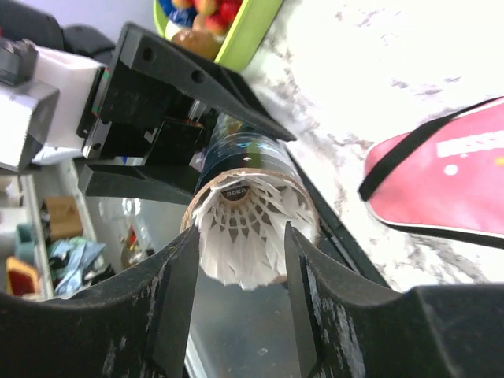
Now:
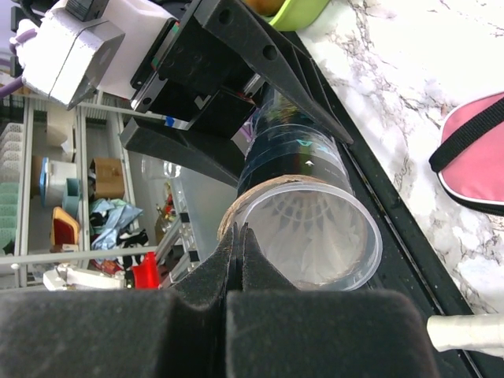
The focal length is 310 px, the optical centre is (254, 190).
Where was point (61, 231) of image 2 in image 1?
[18, 282]
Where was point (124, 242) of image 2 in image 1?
[90, 281]
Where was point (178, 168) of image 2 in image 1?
[137, 204]
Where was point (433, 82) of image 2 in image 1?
[352, 122]
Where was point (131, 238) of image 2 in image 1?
[98, 276]
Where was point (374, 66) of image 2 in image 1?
[304, 107]
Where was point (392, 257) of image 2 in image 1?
hidden
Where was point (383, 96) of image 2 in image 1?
[315, 133]
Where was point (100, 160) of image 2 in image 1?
[52, 199]
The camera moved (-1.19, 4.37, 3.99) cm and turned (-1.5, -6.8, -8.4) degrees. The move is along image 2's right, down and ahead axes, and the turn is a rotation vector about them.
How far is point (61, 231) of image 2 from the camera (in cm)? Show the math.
Match in image 1: (18, 282)
Lens distortion: small
With the camera's turn undone = (18, 282) rotated by (1.5, 6.8, 8.4) degrees = (63, 237)
Shift in y = 237 − 231 = 6 px, too small to triangulate
Depth ≈ 194.2 cm
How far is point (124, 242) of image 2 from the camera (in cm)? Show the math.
Match in image 1: (90, 281)
Lens distortion: small
With the camera's turn undone = (90, 281) rotated by (1.5, 6.8, 8.4) degrees = (125, 247)
Shift in y = 247 − 242 = 5 px, too small to triangulate
Depth ≈ 195.7 cm
